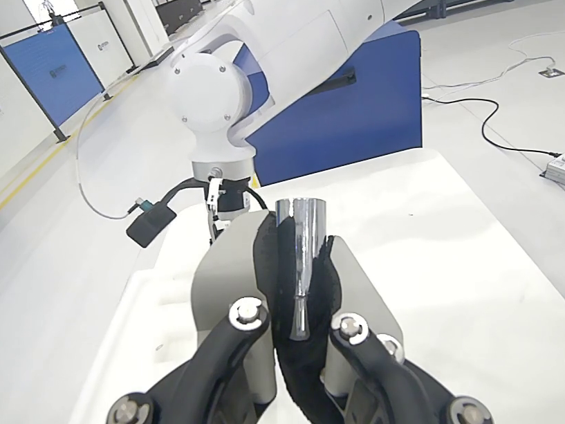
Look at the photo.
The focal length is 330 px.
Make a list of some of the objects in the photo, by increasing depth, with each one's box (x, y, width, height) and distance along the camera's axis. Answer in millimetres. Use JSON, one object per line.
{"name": "blue partition panel", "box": [235, 23, 187, 162], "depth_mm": 713}
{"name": "blue partition panel", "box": [3, 25, 99, 100], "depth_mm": 3838}
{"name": "white partition panel", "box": [68, 10, 64, 78], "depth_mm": 4774}

